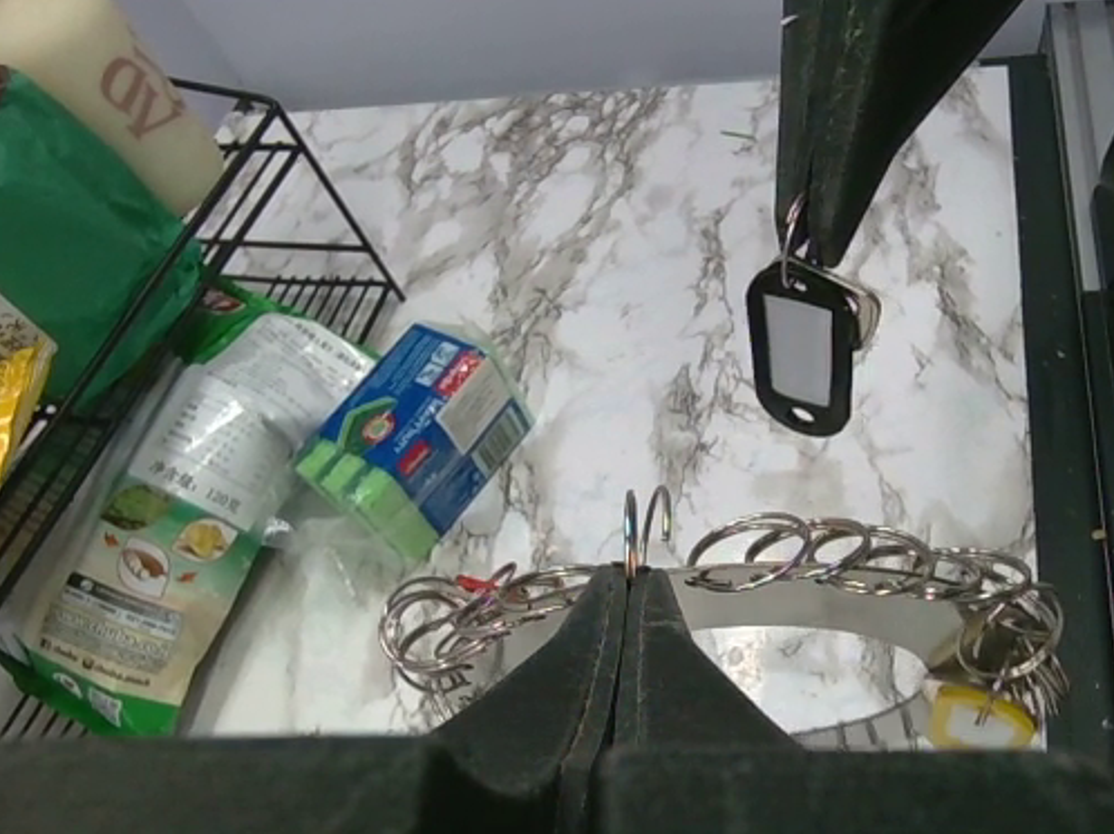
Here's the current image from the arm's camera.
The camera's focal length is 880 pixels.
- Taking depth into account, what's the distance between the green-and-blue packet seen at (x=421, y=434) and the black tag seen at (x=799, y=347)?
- Roughly 34.4 cm
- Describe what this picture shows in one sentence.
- Above a white marbled surface, one dark gripper holds a black key tag by its ring while another in the foreground is at a metal hook by a round rack of metal rings, with a black wire basket and some packaged goods to the left.
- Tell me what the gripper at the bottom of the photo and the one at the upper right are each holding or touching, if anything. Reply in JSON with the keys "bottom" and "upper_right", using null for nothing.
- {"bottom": "metal hook or ring", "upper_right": "black key tag on a metal ring"}
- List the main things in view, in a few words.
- Wire basket, snack packets, sponge pack, key tags, metal rings and hooks on a round rack, dark grippers, marbled surface
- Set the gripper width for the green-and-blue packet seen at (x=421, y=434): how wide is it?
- Roughly 11.7 cm
